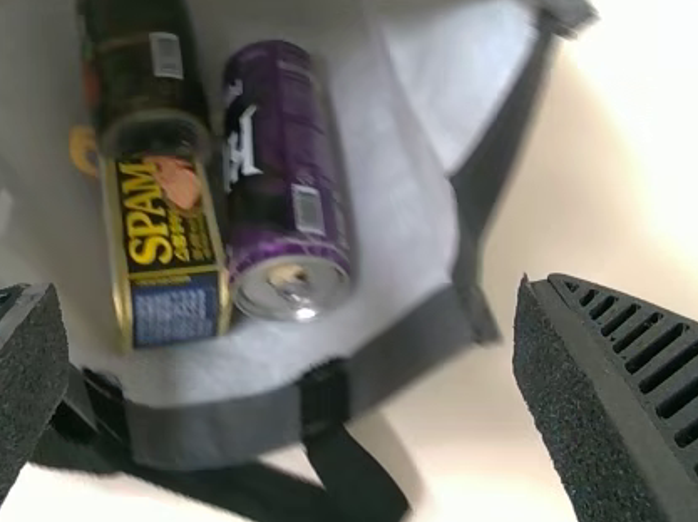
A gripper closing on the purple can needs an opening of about 2.1 inches.
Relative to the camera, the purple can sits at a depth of 11.3 inches.
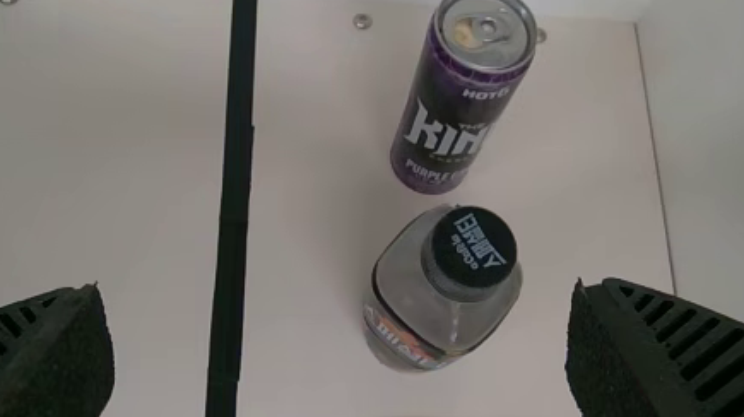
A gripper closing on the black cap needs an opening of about 1.4 inches.
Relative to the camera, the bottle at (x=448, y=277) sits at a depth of 11.2 inches.
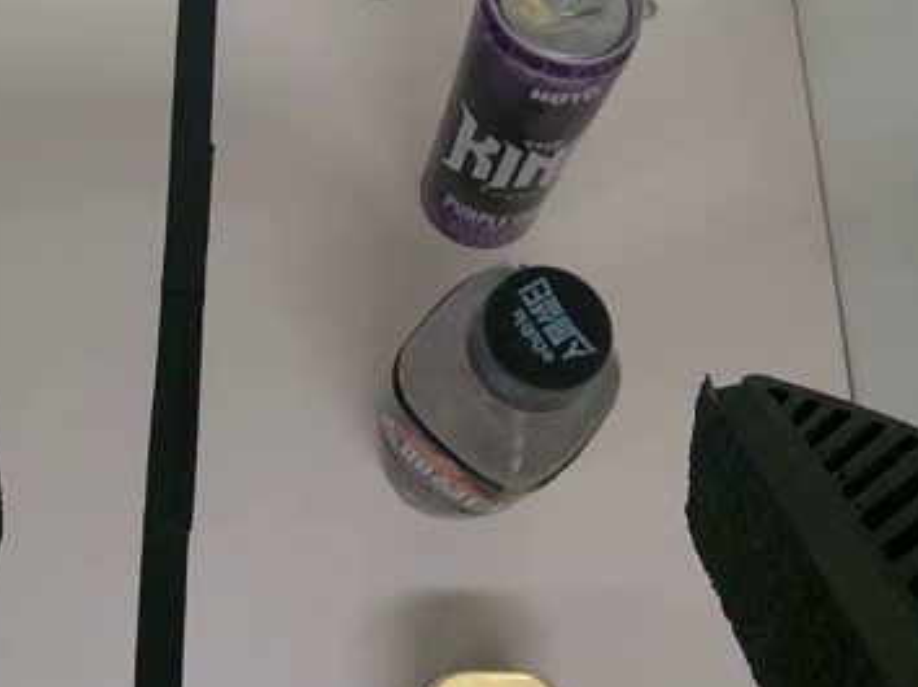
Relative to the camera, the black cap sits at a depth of 11.5 inches.
